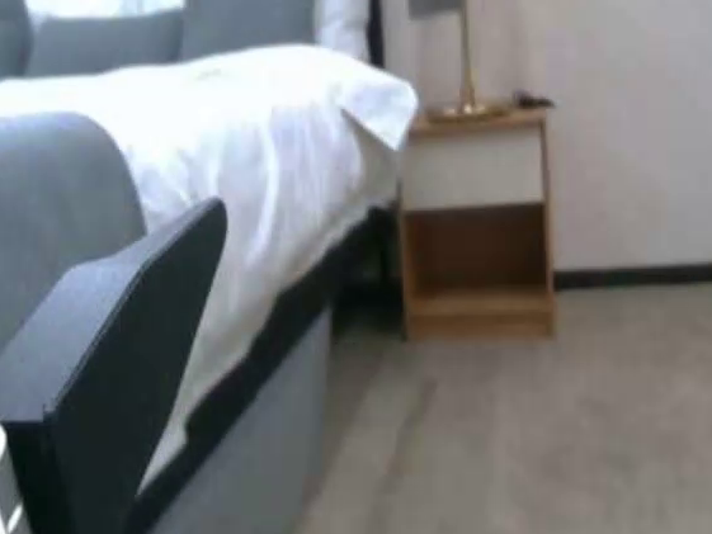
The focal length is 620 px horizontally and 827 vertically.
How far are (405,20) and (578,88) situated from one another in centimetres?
54.1

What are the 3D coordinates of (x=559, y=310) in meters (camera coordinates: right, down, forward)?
(0.584, 0.093, 1.742)

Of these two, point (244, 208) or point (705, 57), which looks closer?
point (244, 208)

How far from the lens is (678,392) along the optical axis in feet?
4.092

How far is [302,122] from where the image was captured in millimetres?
1123

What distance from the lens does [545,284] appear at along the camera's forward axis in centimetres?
172.6

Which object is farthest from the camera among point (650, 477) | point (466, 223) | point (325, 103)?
point (466, 223)

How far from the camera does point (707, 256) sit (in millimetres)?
1718

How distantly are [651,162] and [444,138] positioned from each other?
658 mm

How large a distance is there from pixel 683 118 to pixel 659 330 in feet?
1.620

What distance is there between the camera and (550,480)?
1067mm

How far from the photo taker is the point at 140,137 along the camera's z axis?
2.340 ft

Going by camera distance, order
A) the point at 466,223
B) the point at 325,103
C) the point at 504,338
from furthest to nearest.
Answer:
the point at 466,223 → the point at 504,338 → the point at 325,103

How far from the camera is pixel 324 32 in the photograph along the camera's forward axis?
1.706 m

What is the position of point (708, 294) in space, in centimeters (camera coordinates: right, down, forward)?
(99.9, 6.2, 166.5)

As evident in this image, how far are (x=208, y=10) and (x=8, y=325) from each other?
1231mm

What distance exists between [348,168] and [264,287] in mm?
407

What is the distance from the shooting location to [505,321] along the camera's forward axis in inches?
64.00

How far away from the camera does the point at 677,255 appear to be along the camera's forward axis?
174.5 cm

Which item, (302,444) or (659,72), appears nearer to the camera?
(302,444)

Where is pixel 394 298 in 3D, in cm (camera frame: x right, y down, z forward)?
(12.9, 7.5, 201.5)

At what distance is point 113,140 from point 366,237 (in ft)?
3.335

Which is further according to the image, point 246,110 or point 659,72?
point 659,72
